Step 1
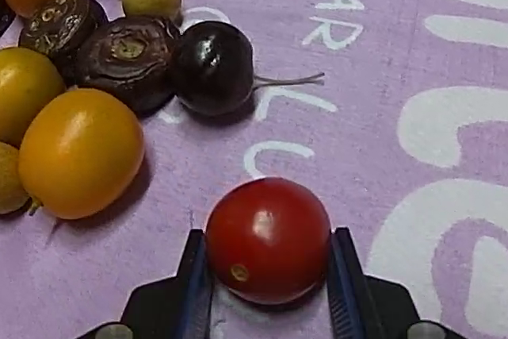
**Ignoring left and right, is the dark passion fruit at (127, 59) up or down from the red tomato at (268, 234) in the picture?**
up

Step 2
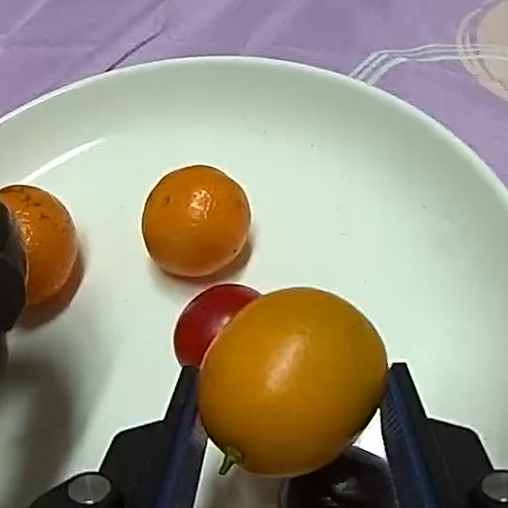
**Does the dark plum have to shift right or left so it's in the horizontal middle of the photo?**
left

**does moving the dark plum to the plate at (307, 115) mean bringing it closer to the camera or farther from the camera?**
farther

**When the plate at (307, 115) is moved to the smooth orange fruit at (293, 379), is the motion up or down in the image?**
down

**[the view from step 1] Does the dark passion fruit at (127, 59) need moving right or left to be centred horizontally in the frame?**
right

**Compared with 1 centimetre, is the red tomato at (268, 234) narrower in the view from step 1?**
no

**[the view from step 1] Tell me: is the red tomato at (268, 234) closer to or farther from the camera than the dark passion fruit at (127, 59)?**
closer

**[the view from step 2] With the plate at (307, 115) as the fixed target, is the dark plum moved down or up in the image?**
up

